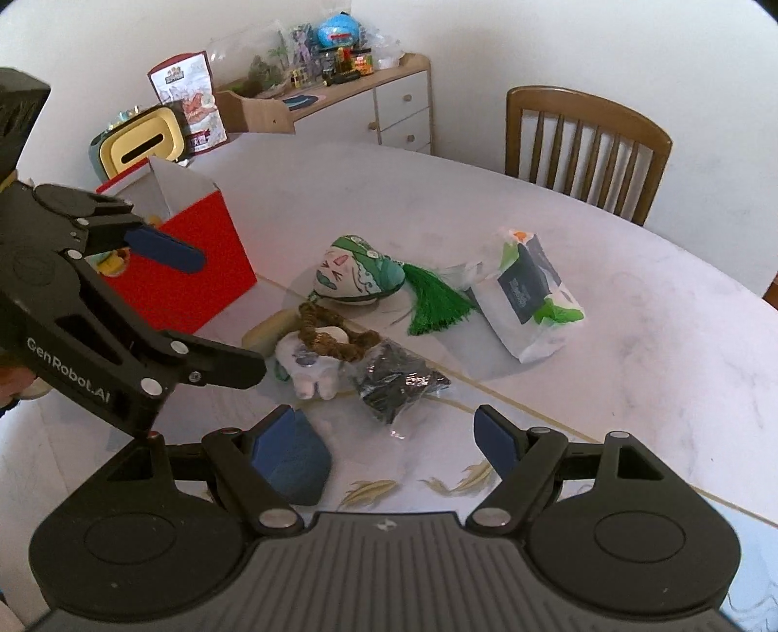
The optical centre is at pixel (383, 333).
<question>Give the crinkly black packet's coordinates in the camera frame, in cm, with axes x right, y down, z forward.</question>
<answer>(0.8, 3.5, 22.1)</answer>
